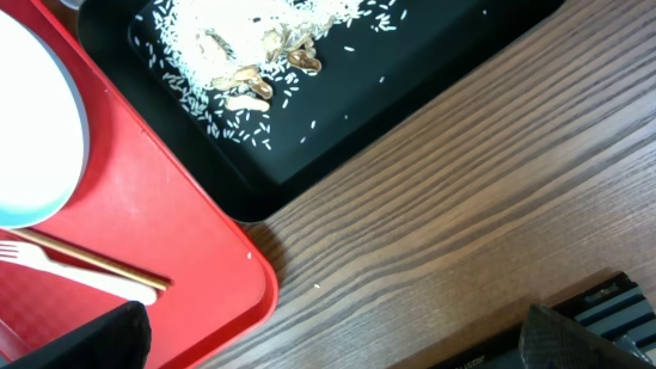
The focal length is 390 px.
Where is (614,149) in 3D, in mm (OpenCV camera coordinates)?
(209, -25, 277)

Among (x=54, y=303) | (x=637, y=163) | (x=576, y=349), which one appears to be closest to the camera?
(x=576, y=349)

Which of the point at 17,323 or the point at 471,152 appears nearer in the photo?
the point at 471,152

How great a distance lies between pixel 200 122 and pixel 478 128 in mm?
213

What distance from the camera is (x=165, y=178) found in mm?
325

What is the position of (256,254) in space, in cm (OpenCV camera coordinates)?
(-5.9, 5.8, 32.2)

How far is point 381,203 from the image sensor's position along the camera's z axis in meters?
0.312

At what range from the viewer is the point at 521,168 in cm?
28.9

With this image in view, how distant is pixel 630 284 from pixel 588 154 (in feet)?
0.363

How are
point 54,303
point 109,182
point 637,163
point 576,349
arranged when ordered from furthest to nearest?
point 54,303 > point 109,182 > point 637,163 > point 576,349

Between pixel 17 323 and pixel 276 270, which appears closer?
pixel 276 270

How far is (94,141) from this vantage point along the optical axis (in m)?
0.323

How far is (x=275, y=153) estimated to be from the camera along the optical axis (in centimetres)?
30.6

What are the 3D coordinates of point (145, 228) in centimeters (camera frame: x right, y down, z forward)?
(-16.1, 3.9, 34.3)

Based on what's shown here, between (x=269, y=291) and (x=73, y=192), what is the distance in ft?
0.631

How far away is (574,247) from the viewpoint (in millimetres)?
304

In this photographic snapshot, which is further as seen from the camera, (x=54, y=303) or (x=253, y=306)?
(x=54, y=303)

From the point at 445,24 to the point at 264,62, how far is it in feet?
0.426

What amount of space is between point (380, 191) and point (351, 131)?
0.054 m

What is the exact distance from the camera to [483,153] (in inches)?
11.39

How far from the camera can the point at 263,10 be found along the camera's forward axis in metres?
0.271

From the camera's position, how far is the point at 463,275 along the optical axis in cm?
32.4

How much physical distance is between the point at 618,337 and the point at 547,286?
6.3 cm
